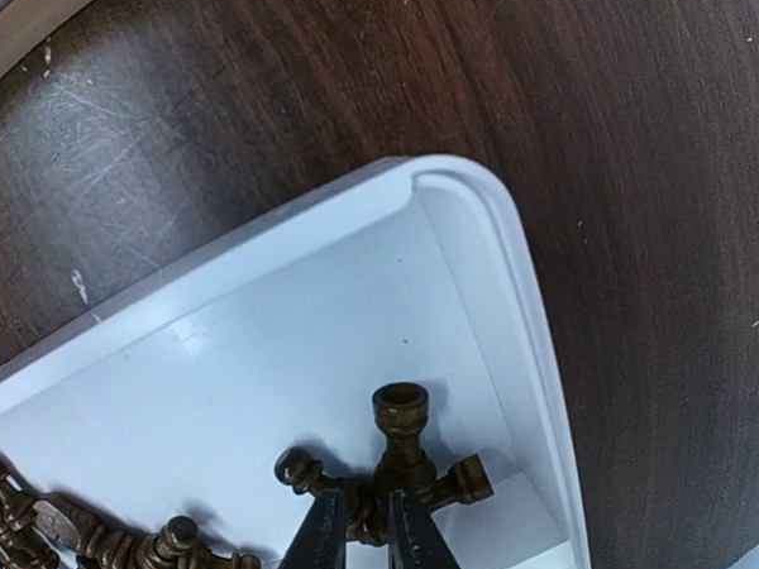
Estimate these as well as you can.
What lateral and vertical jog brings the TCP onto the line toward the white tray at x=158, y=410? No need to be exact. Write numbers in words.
left: six centimetres, then up: one centimetre
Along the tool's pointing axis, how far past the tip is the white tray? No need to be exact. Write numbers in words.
two centimetres
